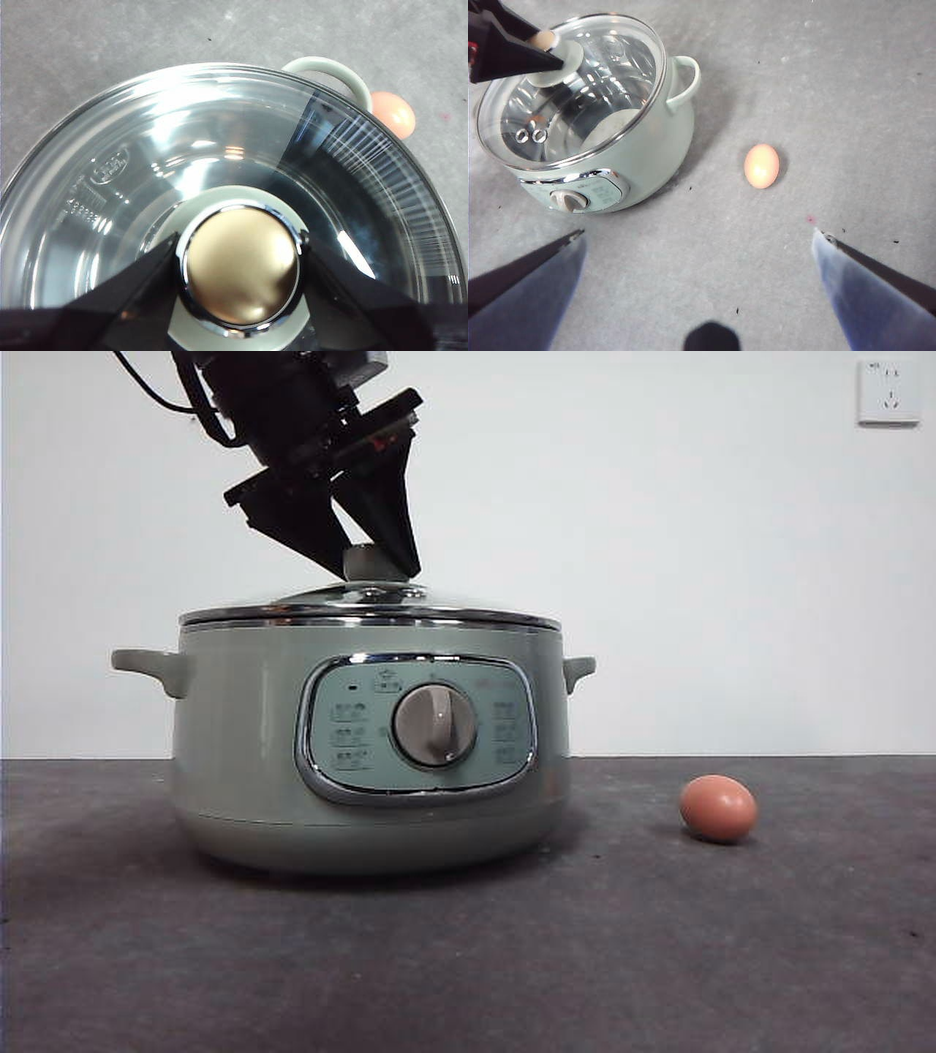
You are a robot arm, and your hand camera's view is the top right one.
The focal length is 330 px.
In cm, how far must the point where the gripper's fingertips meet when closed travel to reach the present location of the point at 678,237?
28.5

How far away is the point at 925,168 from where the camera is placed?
1.253ft

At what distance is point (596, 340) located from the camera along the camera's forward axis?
1.228 ft

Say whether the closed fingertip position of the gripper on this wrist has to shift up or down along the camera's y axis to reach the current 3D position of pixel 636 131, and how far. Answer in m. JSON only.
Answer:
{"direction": "up", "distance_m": 0.071}

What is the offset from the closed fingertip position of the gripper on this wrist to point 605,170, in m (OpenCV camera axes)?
(-0.109, -0.030, 0.215)

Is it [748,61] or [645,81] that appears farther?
[748,61]

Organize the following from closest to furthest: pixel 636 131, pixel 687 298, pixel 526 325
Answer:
pixel 526 325 < pixel 636 131 < pixel 687 298

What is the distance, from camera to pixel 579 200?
0.374 m

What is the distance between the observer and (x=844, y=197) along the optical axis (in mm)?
388

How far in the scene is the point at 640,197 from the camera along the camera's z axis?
41.1 centimetres

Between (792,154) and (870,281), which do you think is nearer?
(870,281)

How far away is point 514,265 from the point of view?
94 mm

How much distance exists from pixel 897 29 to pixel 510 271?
57.3 cm

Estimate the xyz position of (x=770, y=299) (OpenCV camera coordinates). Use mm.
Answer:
(67, 134, 354)

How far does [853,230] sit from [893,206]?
54 millimetres

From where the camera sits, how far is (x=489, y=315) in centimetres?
7.6

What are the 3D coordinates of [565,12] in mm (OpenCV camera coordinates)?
(-308, -352, 718)

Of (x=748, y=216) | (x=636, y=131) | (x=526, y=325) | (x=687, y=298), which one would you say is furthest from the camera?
(x=748, y=216)

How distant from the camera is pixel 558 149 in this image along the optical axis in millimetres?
459

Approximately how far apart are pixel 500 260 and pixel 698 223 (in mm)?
279

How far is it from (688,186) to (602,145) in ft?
0.478

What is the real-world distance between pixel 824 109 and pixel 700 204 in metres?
0.214

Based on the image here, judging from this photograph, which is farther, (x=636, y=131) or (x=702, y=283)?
(x=702, y=283)

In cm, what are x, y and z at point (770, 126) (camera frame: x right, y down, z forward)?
(8.7, -6.6, 45.9)

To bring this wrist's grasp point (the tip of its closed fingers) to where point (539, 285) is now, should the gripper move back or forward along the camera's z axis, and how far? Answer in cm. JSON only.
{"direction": "back", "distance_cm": 3.9}

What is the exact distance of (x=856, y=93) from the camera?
452mm

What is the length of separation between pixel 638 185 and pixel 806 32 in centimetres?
36.5
